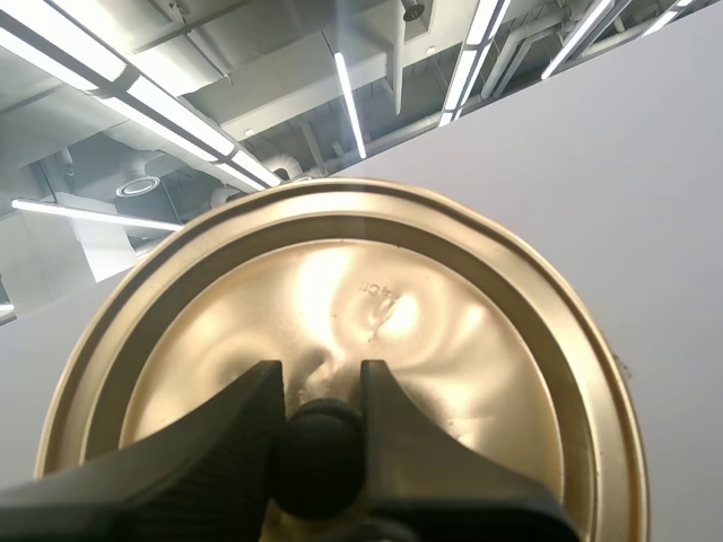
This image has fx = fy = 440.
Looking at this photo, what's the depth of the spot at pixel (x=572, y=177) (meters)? About 0.315 m from the camera.
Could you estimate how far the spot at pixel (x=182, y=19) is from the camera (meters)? Depth: 1.538 m.
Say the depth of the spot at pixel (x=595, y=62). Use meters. 0.346 m from the camera.
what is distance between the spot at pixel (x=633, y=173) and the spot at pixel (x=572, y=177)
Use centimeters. approx 4.0 cm
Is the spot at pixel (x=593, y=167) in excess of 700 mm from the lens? No.
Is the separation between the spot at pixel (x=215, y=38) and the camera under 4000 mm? Yes.
